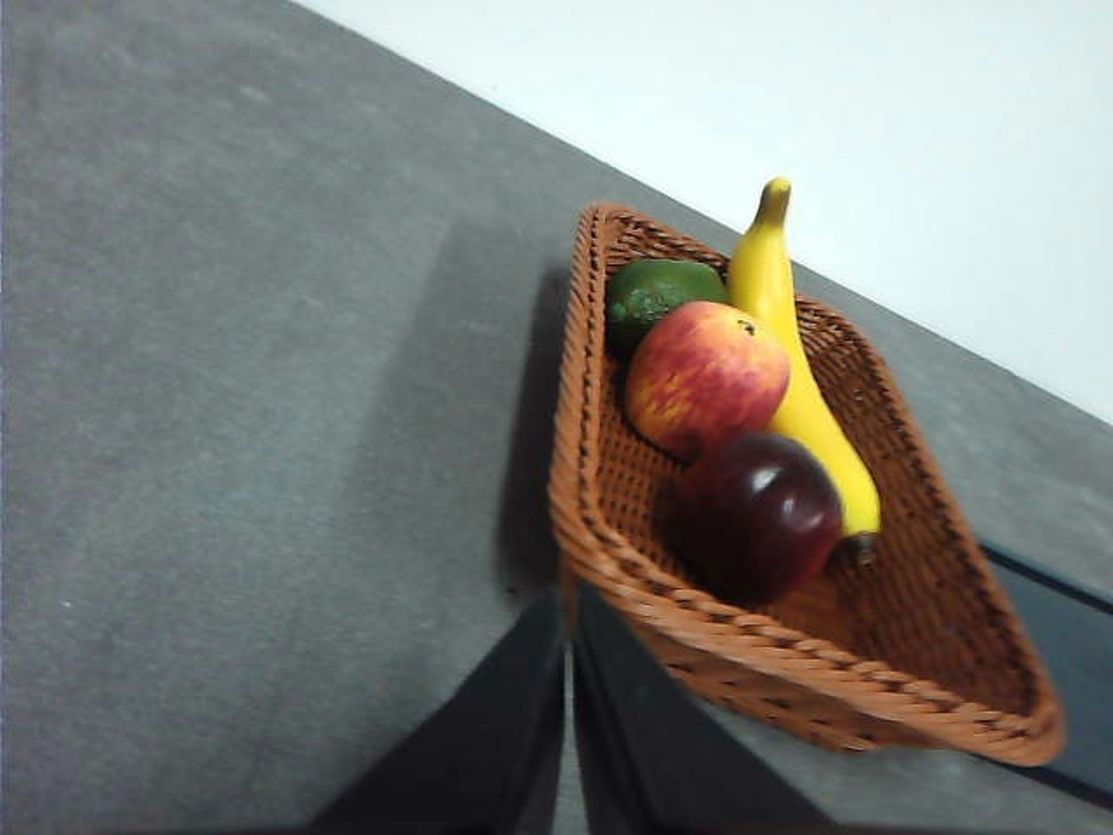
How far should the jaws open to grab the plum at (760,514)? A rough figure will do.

~63 mm

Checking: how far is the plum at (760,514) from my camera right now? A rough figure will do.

~284 mm

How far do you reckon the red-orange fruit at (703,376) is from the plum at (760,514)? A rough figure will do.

~75 mm

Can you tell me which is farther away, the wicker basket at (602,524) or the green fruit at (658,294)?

The green fruit

